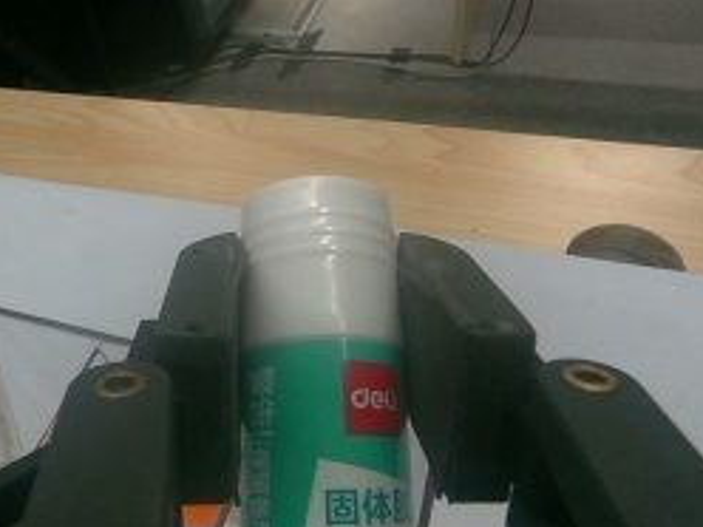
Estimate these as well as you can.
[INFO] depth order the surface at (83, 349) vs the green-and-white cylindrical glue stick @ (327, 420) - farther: the surface at (83, 349)
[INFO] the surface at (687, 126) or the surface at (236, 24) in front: the surface at (687, 126)
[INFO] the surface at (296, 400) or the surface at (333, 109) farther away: the surface at (333, 109)
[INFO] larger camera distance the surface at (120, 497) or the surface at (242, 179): the surface at (242, 179)
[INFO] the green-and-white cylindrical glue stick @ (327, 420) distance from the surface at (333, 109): 142.7 cm
